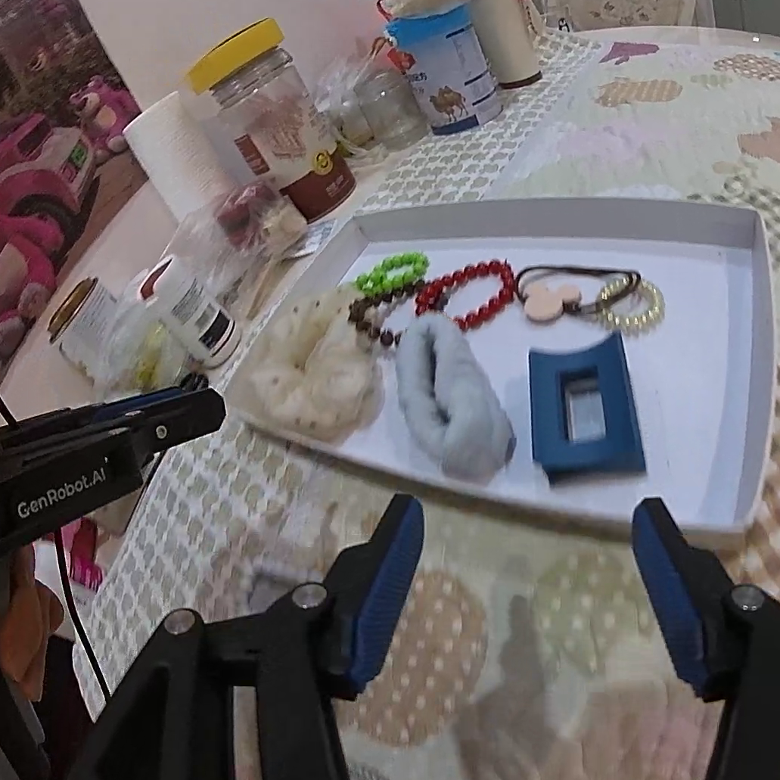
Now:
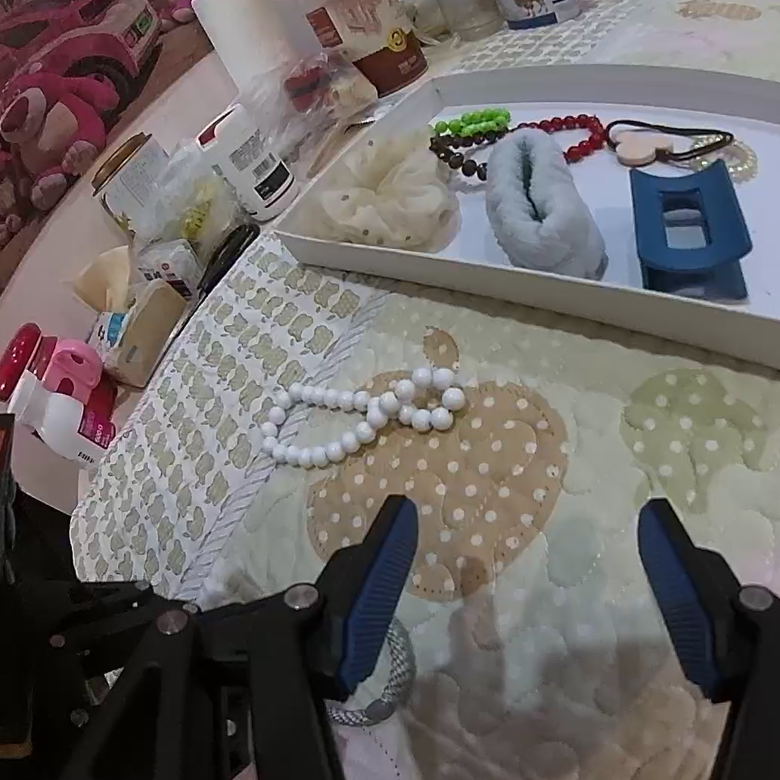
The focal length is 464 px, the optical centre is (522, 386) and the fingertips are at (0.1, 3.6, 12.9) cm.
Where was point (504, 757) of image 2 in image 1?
out of view
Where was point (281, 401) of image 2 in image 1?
[248, 573]
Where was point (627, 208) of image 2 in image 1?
[526, 397]
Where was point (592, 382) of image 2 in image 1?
[505, 567]
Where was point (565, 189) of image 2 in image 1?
[466, 389]
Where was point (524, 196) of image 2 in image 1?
[430, 397]
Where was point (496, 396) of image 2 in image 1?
[425, 581]
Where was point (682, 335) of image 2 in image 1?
[579, 525]
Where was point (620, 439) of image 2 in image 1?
[531, 619]
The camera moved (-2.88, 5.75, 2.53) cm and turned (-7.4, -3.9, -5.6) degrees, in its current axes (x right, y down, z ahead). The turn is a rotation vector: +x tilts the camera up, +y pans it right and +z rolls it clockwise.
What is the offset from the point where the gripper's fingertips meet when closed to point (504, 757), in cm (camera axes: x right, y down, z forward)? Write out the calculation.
Same point in image 1: out of view, so can't triangulate
Estimated depth ≈ 12.1 cm
Right of the camera ≈ -0.6 cm
Down from the camera ≈ 12.7 cm
From the fingertips = (right, down, depth) − fingertips = (-0.6, 12.7, 12.1) − (0.1, 3.6, 12.9) = (-0.7, 9.1, -0.8) cm
Would the fingertips close on that exact spot? no
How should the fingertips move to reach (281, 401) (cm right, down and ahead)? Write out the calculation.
Same point in image 1: (248, 573)
Lens distortion: too large to triangulate
Estimated depth ≈ 22.2 cm
Right of the camera ≈ -12.7 cm
Down from the camera ≈ 0.8 cm
From the fingertips = (right, down, depth) − fingertips = (-12.7, 0.8, 22.2) − (0.1, 3.6, 12.9) = (-12.8, -2.8, 9.3) cm
Would the fingertips close on that exact spot? no
